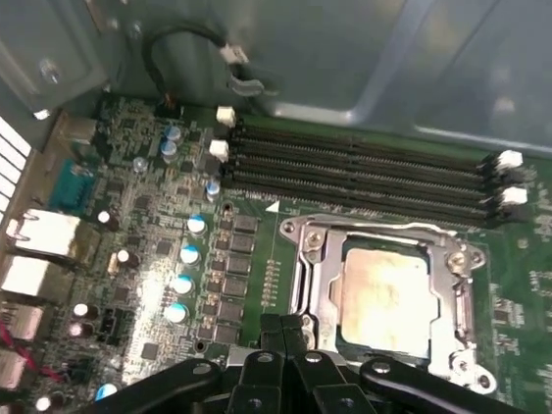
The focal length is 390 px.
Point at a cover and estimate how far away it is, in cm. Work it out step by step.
Position in the image: (382, 283)
Edges: (332, 290), (437, 310)
Size in pixels = sqrt((437 - 332)**2 + (310 - 290)**2) = 107 px
Physical size ~ 4.8 cm
Depth = focal length * physical size / size in pixels = 390 * 4.8 / 107 = 17.5 cm
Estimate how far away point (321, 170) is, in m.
0.205
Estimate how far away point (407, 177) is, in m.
0.205
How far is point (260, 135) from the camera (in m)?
0.211
